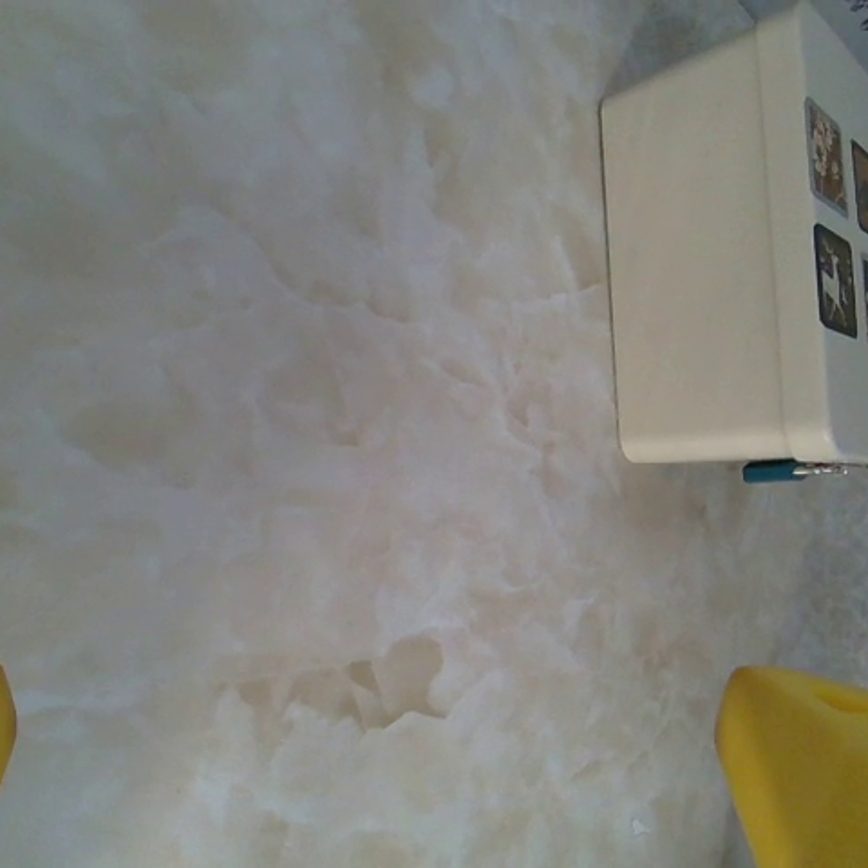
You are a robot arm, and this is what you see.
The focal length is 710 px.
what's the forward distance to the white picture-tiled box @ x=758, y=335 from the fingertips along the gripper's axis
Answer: 7.5 inches.
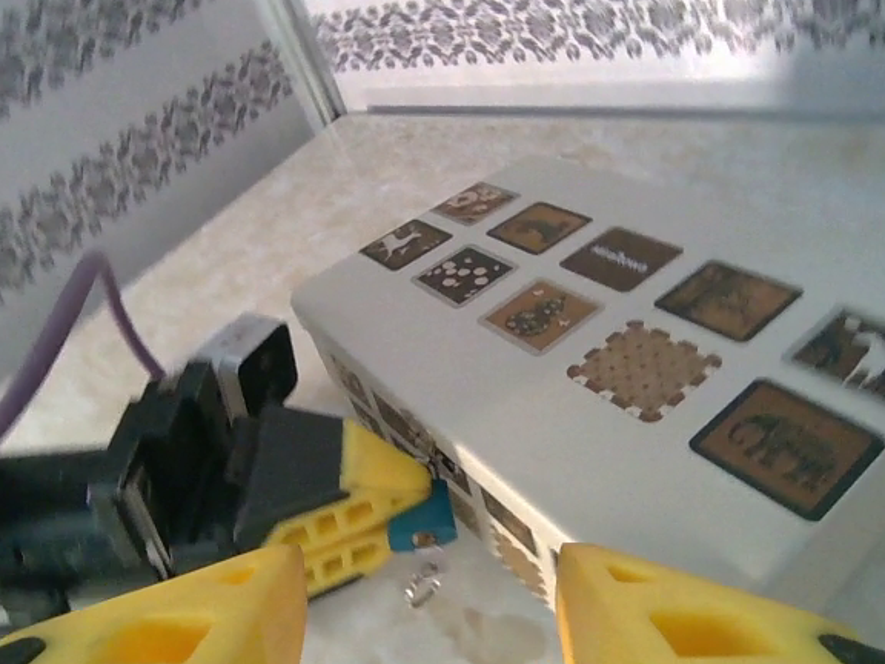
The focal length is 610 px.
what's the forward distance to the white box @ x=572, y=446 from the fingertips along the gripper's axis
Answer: 3.8 inches.
